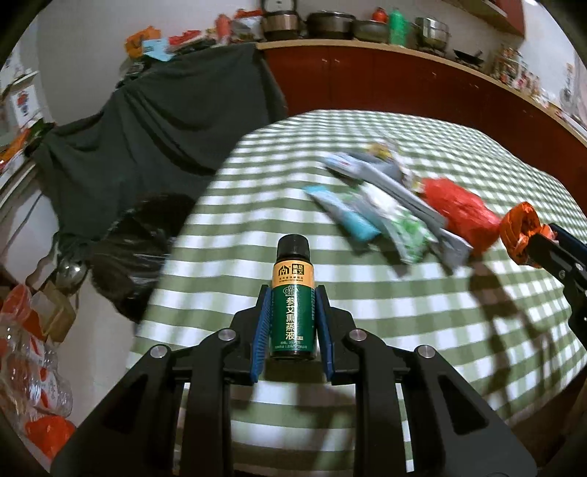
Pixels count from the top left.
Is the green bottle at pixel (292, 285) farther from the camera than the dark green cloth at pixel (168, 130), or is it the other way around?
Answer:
dark green cloth
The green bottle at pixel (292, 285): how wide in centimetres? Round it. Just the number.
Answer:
2
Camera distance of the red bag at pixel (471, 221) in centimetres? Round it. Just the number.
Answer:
14
